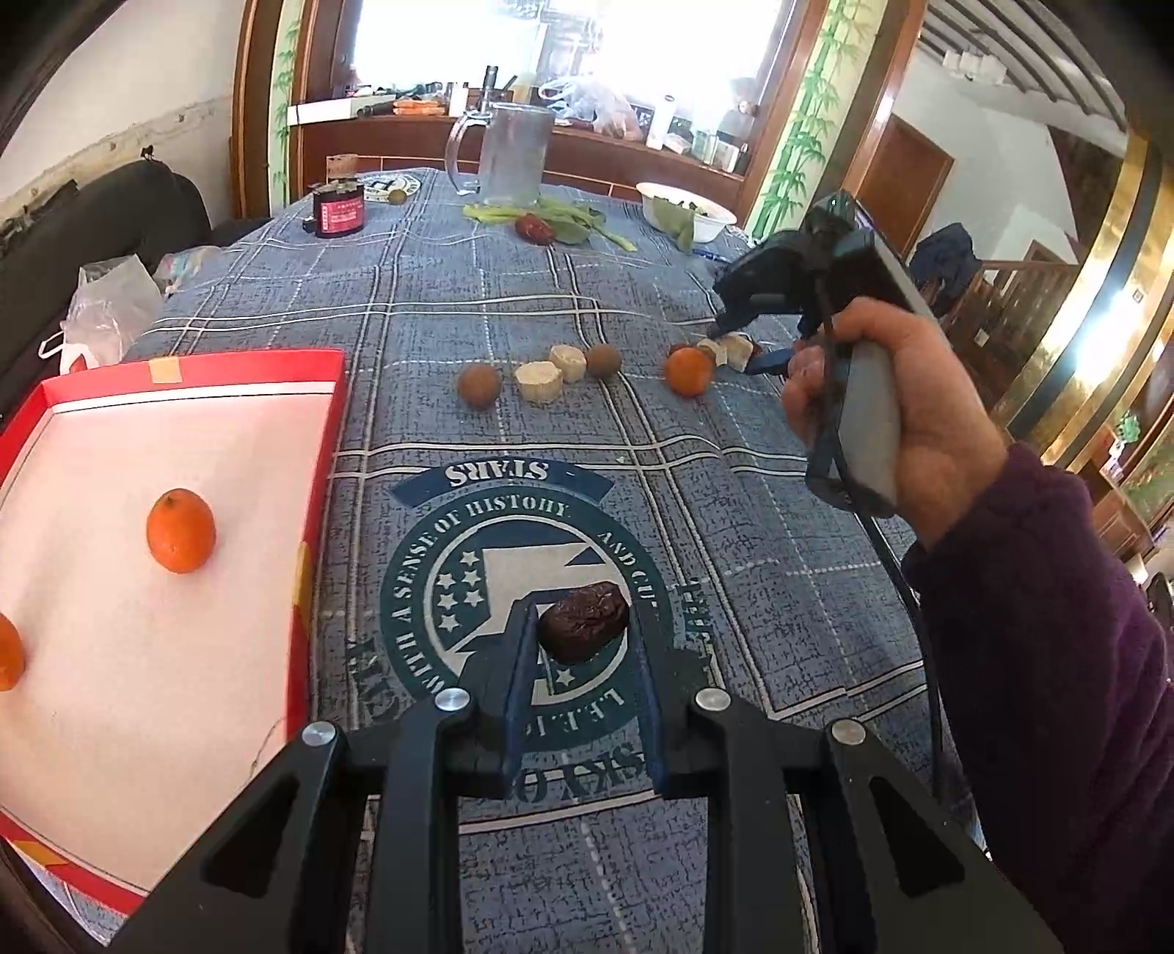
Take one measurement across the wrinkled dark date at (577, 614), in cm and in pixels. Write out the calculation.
Actual span ≈ 1.8 cm
Endpoints: (564, 596), (603, 648)
Span in the image = √((603 - 564)² + (648 - 596)²) = 65 px
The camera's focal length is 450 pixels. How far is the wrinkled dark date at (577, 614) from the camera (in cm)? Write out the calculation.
Depth = focal length · actual span / span in the image = 450 · 1.8 / 65 = 12.5 cm
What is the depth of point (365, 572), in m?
0.17
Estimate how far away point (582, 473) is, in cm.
22.8
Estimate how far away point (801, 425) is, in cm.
18.4
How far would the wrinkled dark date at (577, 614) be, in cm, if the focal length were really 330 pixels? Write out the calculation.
Depth = focal length · actual span / span in the image = 330 · 1.8 / 65 = 9.1 cm
